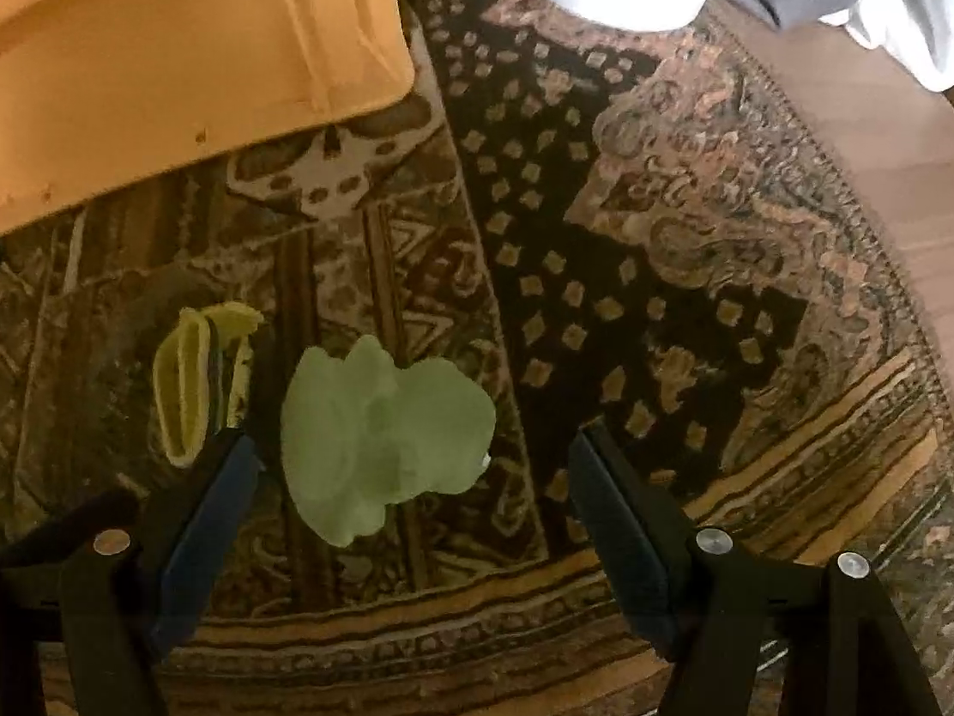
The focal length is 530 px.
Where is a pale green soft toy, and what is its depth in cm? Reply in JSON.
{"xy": [377, 432], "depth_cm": 12.6}
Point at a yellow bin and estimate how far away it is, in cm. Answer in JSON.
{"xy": [57, 72], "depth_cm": 17.1}
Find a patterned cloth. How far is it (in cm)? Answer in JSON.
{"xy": [600, 219], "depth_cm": 19.1}
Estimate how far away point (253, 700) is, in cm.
12.3
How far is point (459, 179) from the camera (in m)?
0.21
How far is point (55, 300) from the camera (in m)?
0.21
